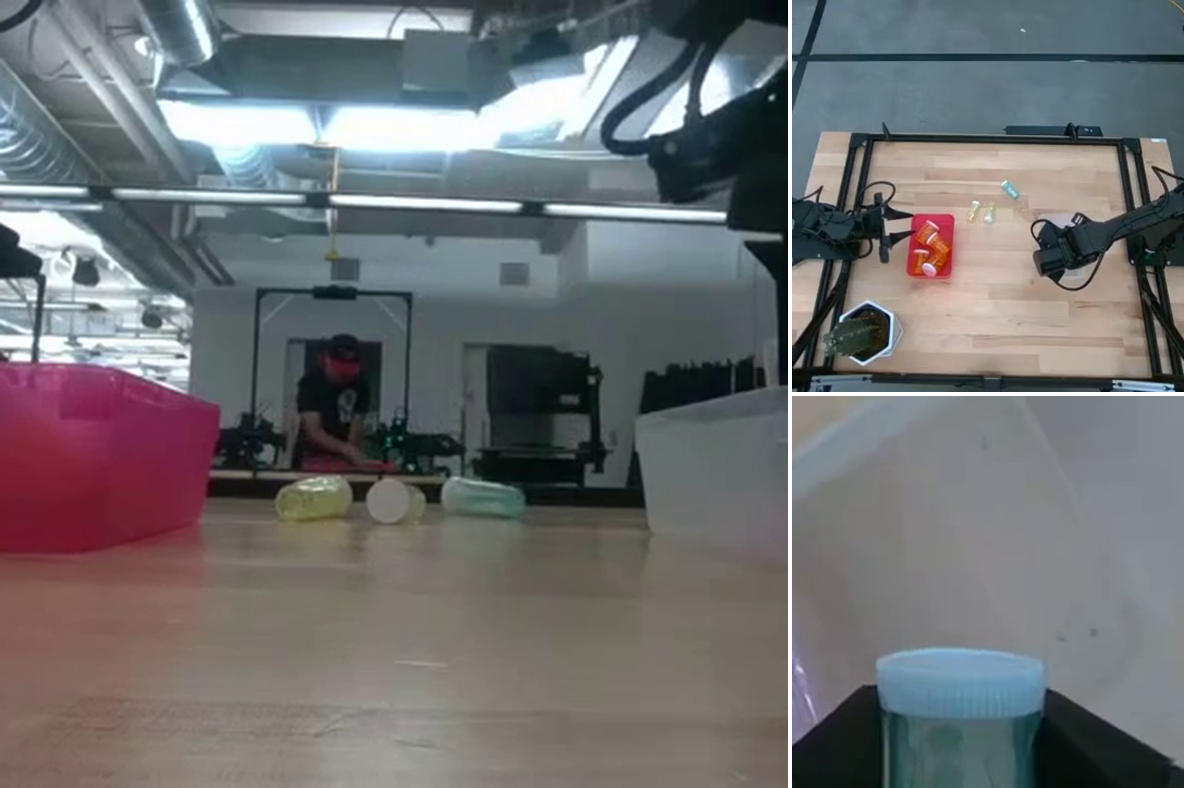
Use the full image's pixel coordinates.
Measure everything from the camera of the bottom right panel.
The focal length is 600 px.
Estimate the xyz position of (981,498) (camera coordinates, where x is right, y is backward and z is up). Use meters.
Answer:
(-0.003, -0.188, 0.029)

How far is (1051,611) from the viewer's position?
0.657 feet

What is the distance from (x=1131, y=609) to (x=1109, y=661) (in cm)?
1.9

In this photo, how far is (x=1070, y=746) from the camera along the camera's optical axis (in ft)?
0.26

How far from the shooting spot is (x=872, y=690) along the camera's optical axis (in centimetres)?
9.7

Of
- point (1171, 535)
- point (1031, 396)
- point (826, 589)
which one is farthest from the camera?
point (1171, 535)

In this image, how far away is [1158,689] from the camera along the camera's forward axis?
218 mm

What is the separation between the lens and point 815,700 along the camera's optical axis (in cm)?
17.1

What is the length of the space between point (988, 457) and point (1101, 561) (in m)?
0.05

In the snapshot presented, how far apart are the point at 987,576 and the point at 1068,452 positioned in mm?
49

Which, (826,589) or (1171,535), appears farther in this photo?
(1171,535)

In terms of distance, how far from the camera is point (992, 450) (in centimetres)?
18.9

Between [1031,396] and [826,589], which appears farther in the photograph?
[1031,396]

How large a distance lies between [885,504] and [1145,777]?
126 mm

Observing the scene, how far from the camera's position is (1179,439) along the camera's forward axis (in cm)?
21.6

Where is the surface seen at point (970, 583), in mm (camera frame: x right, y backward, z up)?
(-6, -188, 3)

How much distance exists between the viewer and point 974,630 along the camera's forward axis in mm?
190

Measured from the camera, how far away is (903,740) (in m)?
0.09

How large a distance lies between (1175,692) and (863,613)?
0.12 m

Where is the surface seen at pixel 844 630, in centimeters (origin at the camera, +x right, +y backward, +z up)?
(-4.3, -17.3, -1.1)

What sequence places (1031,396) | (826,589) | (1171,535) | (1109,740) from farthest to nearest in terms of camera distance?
1. (1171,535)
2. (1031,396)
3. (826,589)
4. (1109,740)

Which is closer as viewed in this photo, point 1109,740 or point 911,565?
point 1109,740

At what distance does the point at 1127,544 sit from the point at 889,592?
85 mm
